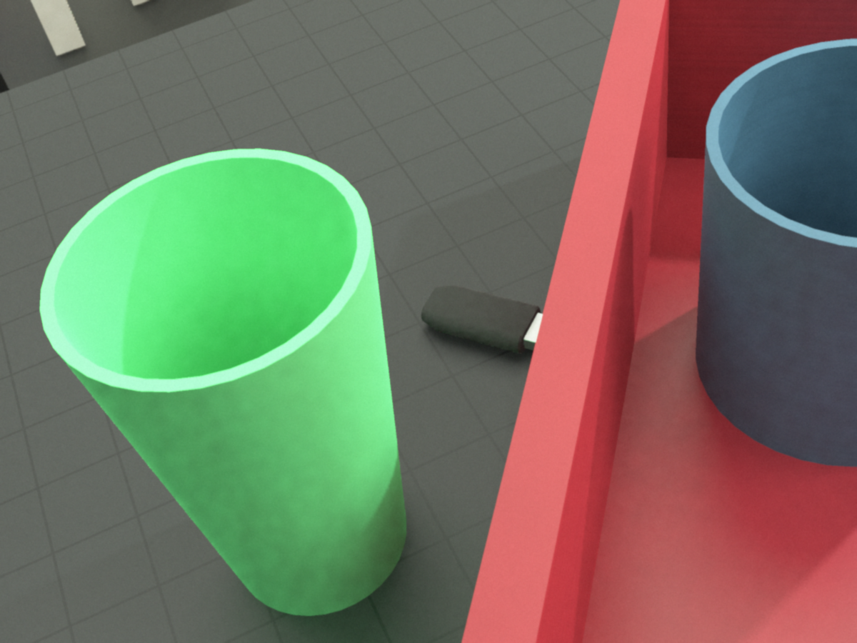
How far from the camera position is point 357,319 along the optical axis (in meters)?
0.230

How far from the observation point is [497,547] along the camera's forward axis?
0.224m

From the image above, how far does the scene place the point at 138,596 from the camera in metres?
0.315

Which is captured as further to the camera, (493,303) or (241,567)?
(493,303)

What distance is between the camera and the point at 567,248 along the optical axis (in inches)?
10.90

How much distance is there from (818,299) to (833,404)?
0.039 m

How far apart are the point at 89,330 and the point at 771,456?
0.614ft

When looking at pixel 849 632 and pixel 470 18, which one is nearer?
pixel 849 632

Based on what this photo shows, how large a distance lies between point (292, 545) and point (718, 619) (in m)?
0.110

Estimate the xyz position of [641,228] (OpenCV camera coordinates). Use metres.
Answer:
(0.065, -0.028, 0.336)

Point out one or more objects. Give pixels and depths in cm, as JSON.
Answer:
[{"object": "cup", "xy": [270, 421], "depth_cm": 22.7}]

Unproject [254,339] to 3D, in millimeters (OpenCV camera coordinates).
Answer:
(-47, 5, 297)

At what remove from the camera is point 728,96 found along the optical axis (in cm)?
28.8

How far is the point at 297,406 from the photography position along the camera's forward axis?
0.228m

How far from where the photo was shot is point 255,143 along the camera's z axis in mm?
448

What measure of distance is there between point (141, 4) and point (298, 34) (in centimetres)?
147.4

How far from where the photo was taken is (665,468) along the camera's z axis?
315mm

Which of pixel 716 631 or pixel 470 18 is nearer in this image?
pixel 716 631
